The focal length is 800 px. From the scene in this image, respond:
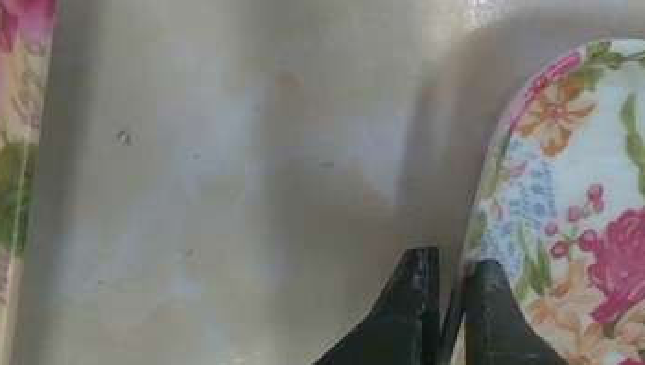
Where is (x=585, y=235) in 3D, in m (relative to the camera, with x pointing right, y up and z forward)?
(0.053, -0.011, 0.155)

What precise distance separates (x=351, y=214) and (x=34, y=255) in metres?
0.053

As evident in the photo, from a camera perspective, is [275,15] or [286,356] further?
[286,356]

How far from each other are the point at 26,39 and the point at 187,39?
2.6 centimetres

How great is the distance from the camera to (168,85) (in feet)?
0.436

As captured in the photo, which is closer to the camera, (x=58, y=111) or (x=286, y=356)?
(x=58, y=111)

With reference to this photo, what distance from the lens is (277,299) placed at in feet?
0.489

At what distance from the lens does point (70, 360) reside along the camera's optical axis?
145 mm

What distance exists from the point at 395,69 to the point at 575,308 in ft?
0.211

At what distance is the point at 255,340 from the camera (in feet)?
0.495

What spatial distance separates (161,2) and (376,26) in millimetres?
35

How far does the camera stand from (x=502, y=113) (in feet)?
0.477

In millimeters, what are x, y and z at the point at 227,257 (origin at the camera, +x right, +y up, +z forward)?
(-16, -13, 145)

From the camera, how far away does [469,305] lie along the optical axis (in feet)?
0.375

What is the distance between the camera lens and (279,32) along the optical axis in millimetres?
134

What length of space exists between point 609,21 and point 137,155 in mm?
88

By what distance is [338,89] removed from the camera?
0.455 ft

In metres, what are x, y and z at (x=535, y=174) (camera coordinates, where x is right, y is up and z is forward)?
(0.041, 0.002, 0.149)

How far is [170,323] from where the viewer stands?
0.147 m
